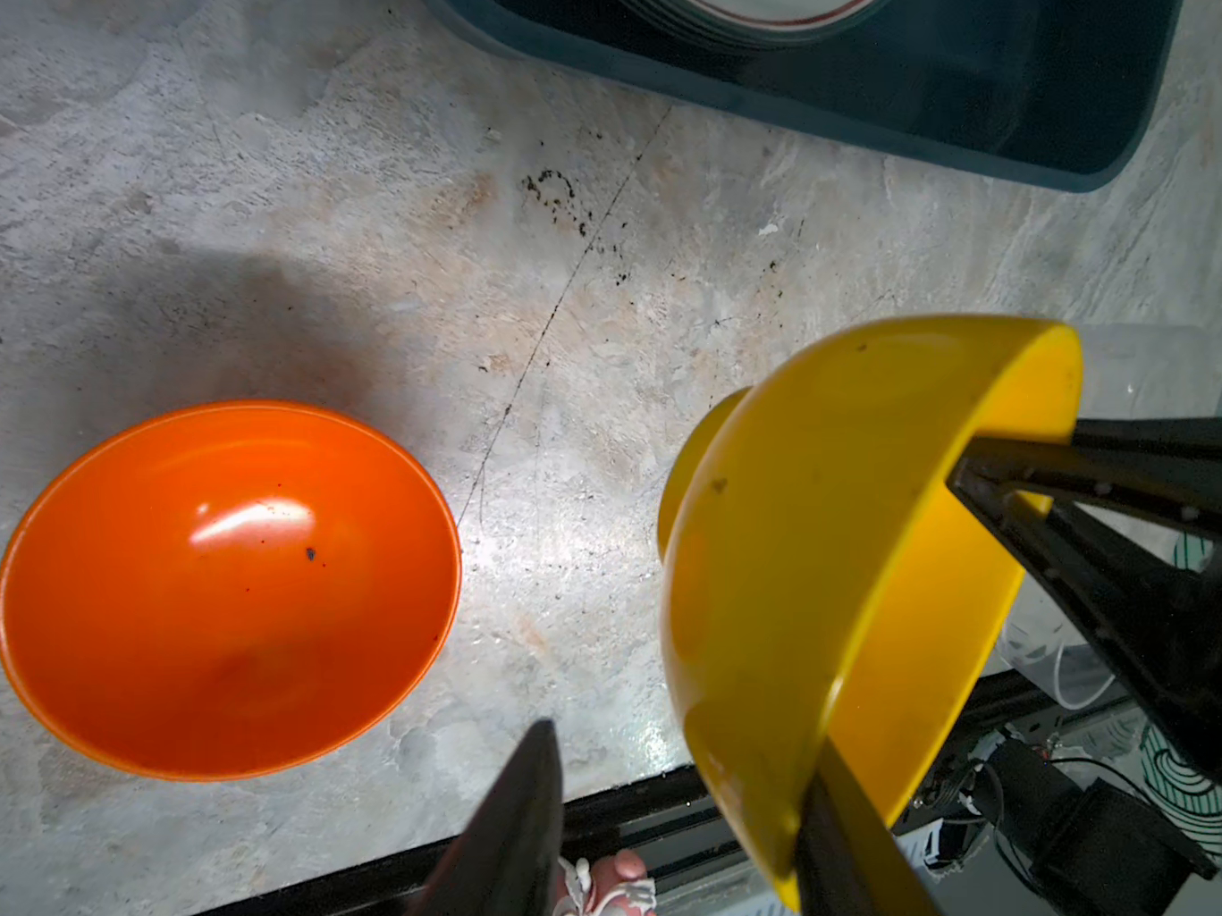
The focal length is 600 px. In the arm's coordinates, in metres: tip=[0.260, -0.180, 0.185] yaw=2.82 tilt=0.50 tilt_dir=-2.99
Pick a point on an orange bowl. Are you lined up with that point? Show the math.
Orange bowl: at (228, 588)
Spot straight below the gripper: (466, 436)
Gap right in the picture ≈ -0.086 m
Gap up in the picture ≈ -0.039 m
Picture right, in the arm's axes = (cos(yaw), sin(yaw)) = (cos(2.82), sin(2.82)) = (-0.949, 0.316)
Picture up, in the arm's axes = (-sin(yaw), cos(yaw)) = (-0.316, -0.949)
Move = gap right × picture right + gap up × picture up = -0.086 × (-0.949, 0.316) + (-0.039) × (-0.316, -0.949) = (0.094, 0.010) m
Goal = tip + move = (0.260, -0.180) + (0.094, 0.010) = (0.354, -0.170) m
Length of the move = √(0.094² + 0.010²) = 0.095 m
Lined up (within 0.02 m)? 0.095 ≥ 0.02, so no
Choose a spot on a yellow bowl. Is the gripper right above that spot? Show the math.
Yellow bowl: at (842, 584)
Spot straight below the gripper: (466, 436)
Gap right in the picture ≈ 0.016 m
Gap up in the picture ≈ 0.033 m, after correcting for the viewing angle (in raw pixels, the point is below the landing spot)
Picture right, in the arm's axes = (cos(yaw), sin(yaw)) = (cos(2.82), sin(2.82)) = (-0.949, 0.316)
Picture up, in the arm's axes = (-sin(yaw), cos(yaw)) = (-0.316, -0.949)
Move = gap right × picture right + gap up × picture up = 0.016 × (-0.949, 0.316) + 0.033 × (-0.316, -0.949) = (-0.026, -0.026) m
Goal = tip + move = (0.260, -0.180) + (-0.026, -0.026) = (0.234, -0.206) m
Length of the move = √((-0.026)² + (-0.026)²) = 0.037 m
Lined up (within 0.02 m)? 0.037 ≥ 0.02, so no
